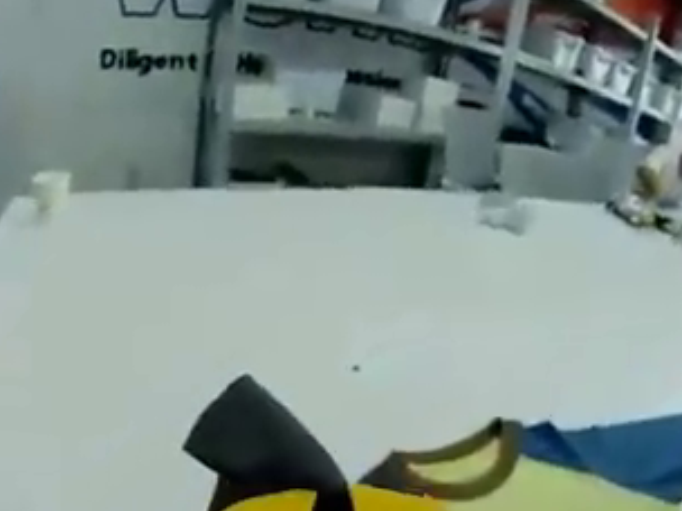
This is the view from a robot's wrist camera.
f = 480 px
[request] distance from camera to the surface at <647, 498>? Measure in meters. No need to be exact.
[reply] 0.36 m
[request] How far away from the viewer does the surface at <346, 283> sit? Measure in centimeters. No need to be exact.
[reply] 69 cm
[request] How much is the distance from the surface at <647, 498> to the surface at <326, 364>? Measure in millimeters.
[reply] 379 mm
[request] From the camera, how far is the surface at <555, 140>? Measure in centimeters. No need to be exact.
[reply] 329 cm
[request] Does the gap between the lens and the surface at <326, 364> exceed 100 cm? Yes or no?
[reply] no
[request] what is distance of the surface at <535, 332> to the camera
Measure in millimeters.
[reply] 647 mm
